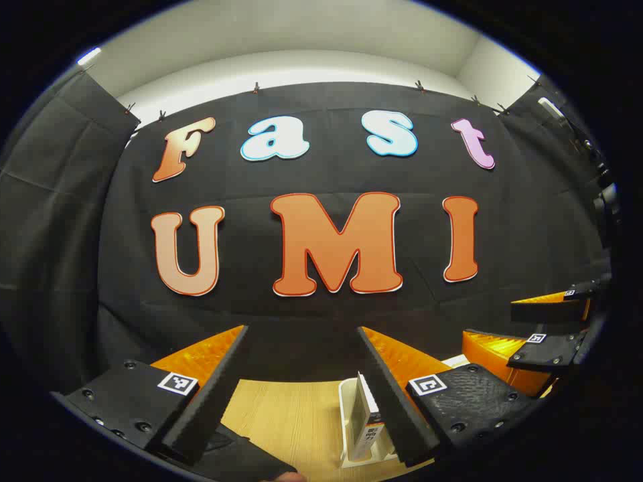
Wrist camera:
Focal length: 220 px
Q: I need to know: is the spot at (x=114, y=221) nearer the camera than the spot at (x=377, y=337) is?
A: no
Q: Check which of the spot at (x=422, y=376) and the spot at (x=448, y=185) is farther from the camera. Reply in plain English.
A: The spot at (x=448, y=185), by depth.
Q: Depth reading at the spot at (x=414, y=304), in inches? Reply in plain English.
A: 23.3 in or so.
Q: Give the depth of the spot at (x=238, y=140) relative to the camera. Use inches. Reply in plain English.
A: Approximately 23.0 in.
